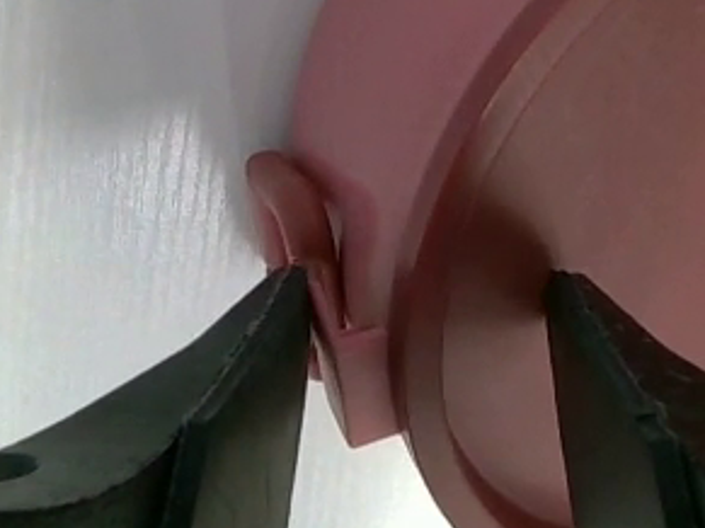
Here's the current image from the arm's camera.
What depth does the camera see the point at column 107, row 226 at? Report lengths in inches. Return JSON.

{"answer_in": 7.3}

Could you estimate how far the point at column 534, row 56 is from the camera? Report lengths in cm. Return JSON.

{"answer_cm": 11.9}

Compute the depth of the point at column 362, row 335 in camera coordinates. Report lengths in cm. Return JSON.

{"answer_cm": 13.6}

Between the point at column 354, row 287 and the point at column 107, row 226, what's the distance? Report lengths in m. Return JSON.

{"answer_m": 0.062}

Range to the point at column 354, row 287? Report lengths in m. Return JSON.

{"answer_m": 0.147}

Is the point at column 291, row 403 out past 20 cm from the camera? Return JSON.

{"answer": false}

